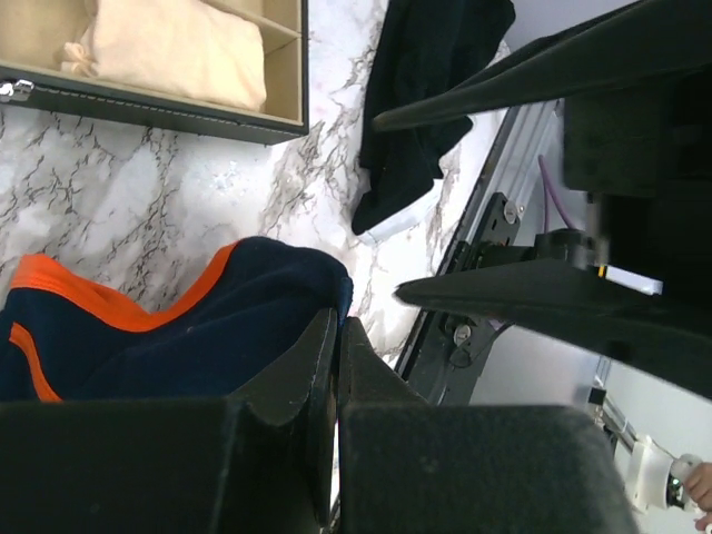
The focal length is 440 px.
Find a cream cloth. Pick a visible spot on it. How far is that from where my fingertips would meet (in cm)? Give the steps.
Where the fingertips would meet: at (340, 327), depth ≈ 14.9 cm
Cream cloth: at (189, 49), depth ≈ 24.0 cm
Forward = object depth - fingertip depth = 24.0 - 14.9 = 9.1 cm
Right of the fingertips ≈ -8.8 cm
Down from the fingertips ≈ -14.2 cm
Total distance = √(forward² + right² + down²) = √(9.1² + (-8.8)² + (-14.2)²) = 19.0 cm
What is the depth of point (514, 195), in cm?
58.5
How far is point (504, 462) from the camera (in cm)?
3.0
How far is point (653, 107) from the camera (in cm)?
13.8
